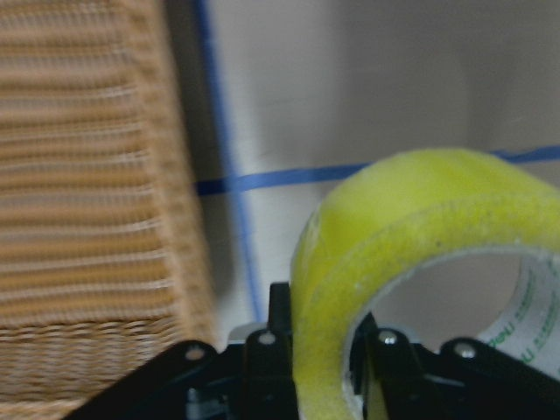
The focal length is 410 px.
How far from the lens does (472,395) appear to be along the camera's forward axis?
104mm

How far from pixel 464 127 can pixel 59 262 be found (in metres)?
0.294

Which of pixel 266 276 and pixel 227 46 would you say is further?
pixel 266 276

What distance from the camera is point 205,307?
0.245 m

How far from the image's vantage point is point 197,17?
258mm

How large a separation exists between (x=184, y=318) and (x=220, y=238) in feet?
0.204

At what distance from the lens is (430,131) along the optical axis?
27.3cm

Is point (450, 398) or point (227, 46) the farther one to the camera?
point (227, 46)

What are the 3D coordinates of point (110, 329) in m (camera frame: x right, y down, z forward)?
(-0.124, 0.085, 0.294)

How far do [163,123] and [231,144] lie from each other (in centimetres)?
5.7

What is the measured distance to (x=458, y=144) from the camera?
27.5cm

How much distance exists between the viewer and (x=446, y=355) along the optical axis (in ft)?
0.355

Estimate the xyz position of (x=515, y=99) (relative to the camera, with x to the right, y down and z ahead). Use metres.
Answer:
(0.155, -0.074, 0.268)

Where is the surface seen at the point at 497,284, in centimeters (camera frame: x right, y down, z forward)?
(15.8, 5.4, 29.7)

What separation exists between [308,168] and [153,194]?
10.6 cm

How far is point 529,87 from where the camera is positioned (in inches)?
10.49

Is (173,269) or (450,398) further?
(173,269)

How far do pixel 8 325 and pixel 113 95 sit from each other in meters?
0.188

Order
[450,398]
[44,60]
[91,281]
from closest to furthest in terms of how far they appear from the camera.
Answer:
[450,398] → [44,60] → [91,281]

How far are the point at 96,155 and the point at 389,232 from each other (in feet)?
0.727

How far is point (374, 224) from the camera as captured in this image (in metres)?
0.113

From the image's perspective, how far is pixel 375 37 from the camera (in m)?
0.260

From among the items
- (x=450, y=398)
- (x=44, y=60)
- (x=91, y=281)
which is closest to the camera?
(x=450, y=398)
